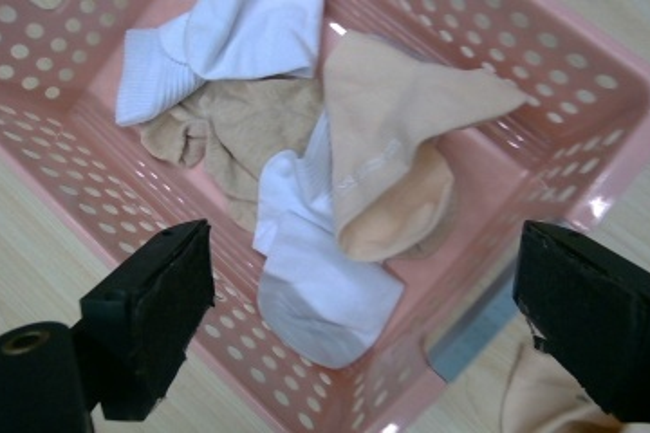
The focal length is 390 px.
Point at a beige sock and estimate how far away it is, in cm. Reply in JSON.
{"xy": [401, 100], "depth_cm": 19.7}
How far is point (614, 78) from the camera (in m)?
0.161
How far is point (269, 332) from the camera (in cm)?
22.5
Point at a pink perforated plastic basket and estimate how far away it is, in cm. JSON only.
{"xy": [546, 165], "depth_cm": 21.7}
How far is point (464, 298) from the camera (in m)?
0.182
